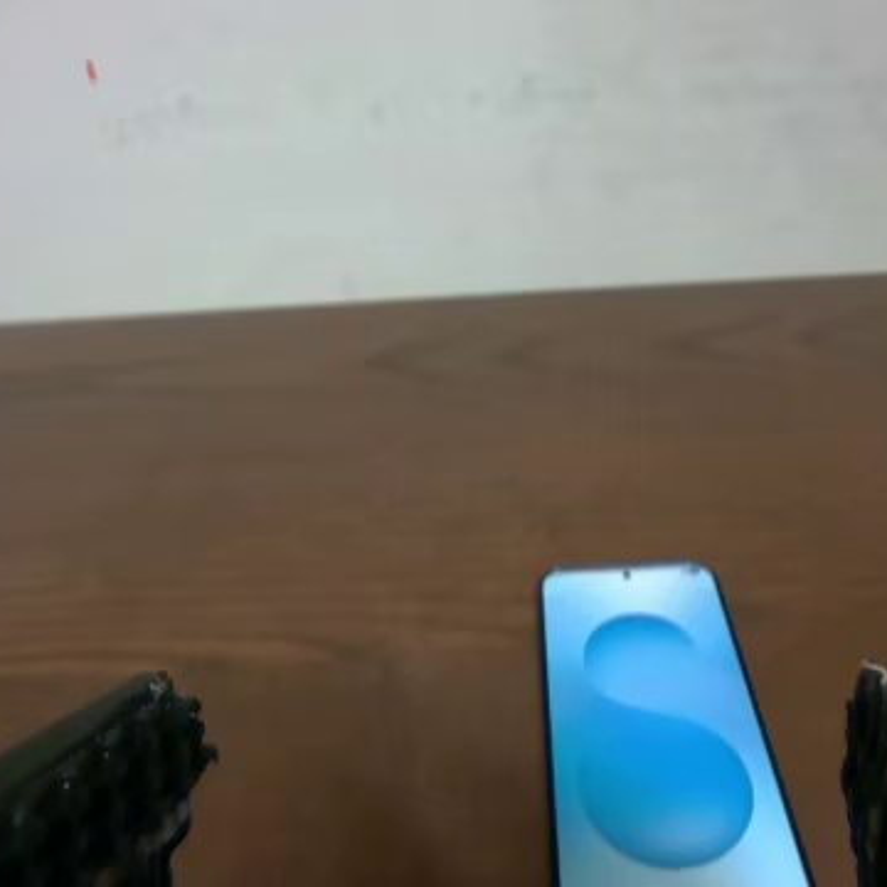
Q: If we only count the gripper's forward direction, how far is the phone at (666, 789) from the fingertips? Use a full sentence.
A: Along the tool axis, the phone at (666, 789) sits beyond the tool tip by 4.2 inches.
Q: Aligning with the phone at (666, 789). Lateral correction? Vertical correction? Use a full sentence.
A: The planar move that aligns the end effector with the phone at (666, 789) is 1.7 inches right and 5.4 inches down.
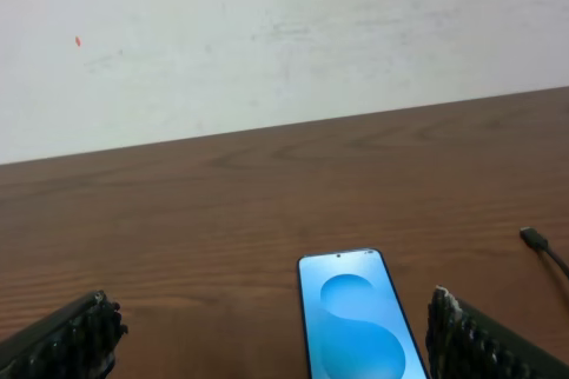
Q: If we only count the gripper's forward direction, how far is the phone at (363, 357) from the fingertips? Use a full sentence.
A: Along the tool axis, the phone at (363, 357) sits beyond the tool tip by 4.1 inches.
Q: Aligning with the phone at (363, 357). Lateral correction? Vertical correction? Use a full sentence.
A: The planar move that aligns the end effector with the phone at (363, 357) is 2.3 inches right and 5.6 inches down.
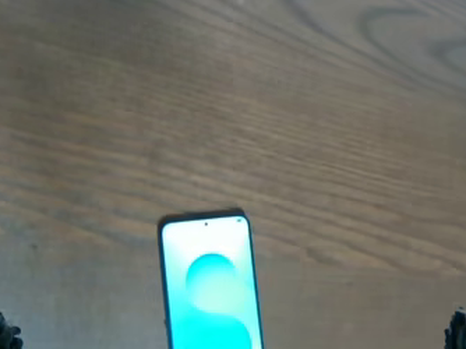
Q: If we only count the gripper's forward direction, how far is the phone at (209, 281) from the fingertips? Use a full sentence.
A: Along the tool axis, the phone at (209, 281) sits beyond the tool tip by 8.3 inches.
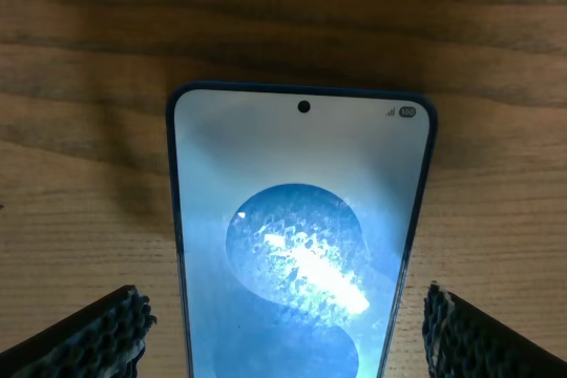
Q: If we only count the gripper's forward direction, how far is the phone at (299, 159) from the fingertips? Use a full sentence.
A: Along the tool axis, the phone at (299, 159) sits beyond the tool tip by 0.9 inches.
